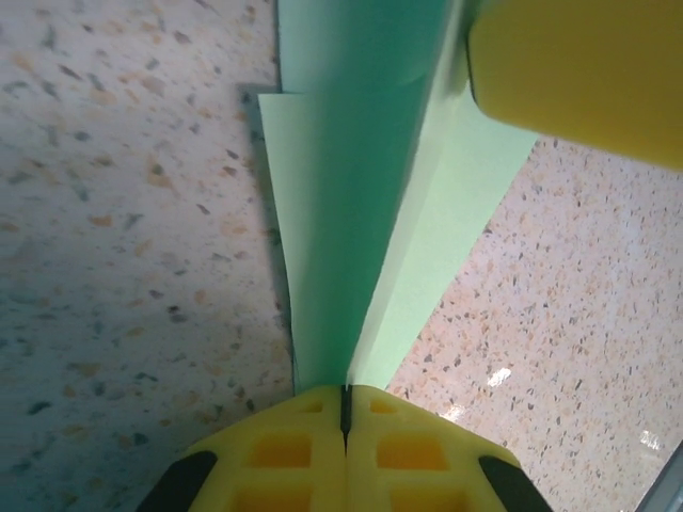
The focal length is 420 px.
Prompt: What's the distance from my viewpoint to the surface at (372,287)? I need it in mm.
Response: about 96 millimeters

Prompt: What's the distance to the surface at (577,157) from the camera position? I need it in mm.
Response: about 150 millimeters

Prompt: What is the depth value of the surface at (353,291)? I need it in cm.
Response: about 9.4 centimeters

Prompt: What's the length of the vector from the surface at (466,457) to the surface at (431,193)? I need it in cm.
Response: about 6.6 centimeters

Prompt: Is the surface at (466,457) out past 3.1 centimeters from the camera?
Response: yep

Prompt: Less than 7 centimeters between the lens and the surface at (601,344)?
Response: nope

